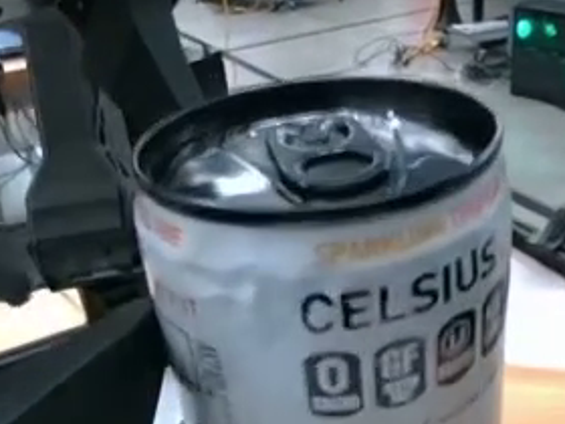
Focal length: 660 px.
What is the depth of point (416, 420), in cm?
8.6
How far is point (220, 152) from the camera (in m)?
0.100
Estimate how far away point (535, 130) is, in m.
3.108
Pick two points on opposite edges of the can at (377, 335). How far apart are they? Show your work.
Real size ≈ 4.7 cm
Opposite edges: (164, 335), (503, 335)
Size in the image = 503 − 164 = 339 px
